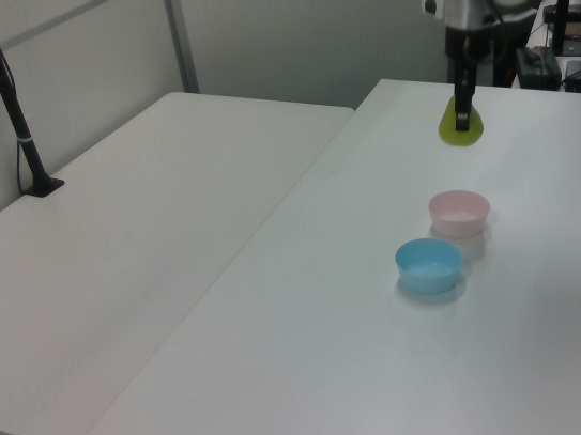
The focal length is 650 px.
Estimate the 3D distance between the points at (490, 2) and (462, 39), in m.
0.131
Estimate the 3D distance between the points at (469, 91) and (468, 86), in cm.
1.0
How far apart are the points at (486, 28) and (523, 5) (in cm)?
16.7
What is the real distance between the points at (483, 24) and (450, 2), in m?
0.060
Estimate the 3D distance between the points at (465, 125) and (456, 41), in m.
0.149
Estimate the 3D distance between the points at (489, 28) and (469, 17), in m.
0.060
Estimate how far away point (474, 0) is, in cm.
98.4
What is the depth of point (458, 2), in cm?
99.4
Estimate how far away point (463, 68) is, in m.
1.059
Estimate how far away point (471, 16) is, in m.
1.000
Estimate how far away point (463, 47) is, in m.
1.039
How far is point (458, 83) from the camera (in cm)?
104.7
